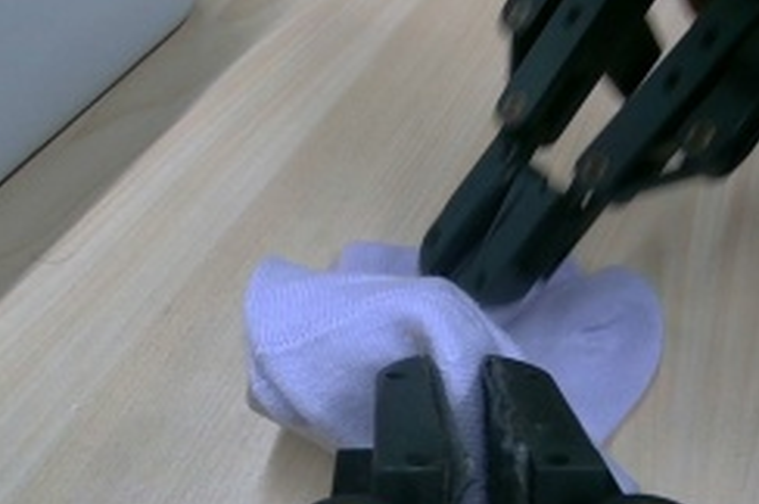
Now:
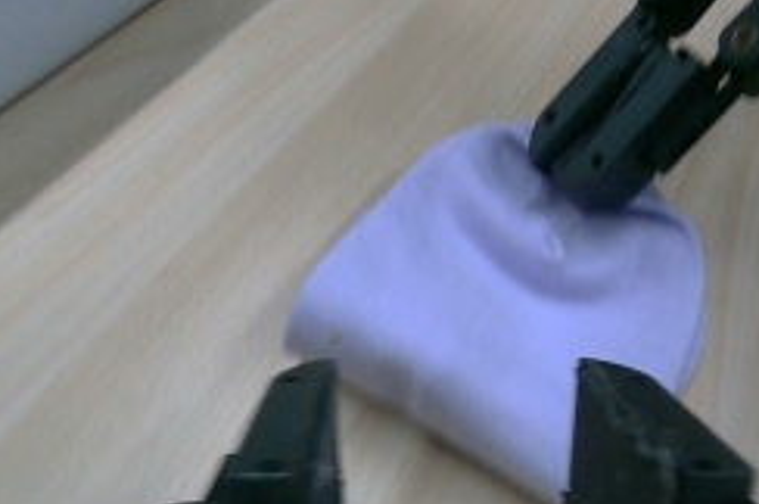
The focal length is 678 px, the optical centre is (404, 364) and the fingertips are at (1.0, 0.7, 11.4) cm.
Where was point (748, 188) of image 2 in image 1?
[695, 217]
